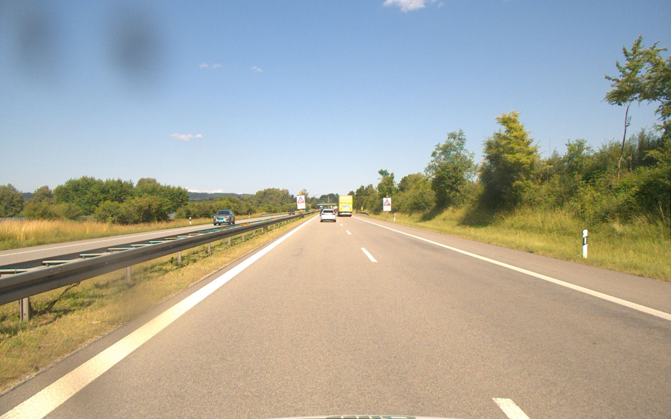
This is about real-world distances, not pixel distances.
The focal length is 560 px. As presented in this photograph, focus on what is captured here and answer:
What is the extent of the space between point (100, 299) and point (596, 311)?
767 centimetres

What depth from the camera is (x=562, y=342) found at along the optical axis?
21.7ft

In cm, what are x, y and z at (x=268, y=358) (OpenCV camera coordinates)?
(-74, 149, 578)

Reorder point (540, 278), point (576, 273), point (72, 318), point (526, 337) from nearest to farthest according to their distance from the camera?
point (526, 337) < point (72, 318) < point (540, 278) < point (576, 273)

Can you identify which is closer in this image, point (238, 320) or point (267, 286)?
point (238, 320)

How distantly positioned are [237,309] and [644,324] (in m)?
5.71

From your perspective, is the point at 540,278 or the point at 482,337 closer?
the point at 482,337

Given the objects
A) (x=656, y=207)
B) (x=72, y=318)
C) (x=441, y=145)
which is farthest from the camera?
(x=441, y=145)

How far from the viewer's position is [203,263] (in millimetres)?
15001

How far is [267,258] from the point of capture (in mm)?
16999

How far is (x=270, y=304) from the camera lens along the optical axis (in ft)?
29.3

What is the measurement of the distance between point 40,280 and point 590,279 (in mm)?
10824

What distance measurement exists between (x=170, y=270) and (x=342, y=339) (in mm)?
7830

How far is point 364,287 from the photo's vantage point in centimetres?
1098

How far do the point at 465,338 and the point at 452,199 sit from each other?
55765 millimetres

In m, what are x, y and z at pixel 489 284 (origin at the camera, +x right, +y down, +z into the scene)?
(3.05, 1.53, 11.64)

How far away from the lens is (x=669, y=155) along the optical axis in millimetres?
19915

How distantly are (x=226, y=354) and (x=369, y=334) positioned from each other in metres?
1.83

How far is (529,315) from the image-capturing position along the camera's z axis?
324 inches

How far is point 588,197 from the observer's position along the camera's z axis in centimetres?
2656

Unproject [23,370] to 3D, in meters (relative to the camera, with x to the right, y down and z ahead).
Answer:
(-2.94, 1.45, 5.24)

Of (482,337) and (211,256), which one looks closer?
(482,337)

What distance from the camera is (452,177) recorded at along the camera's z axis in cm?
5685
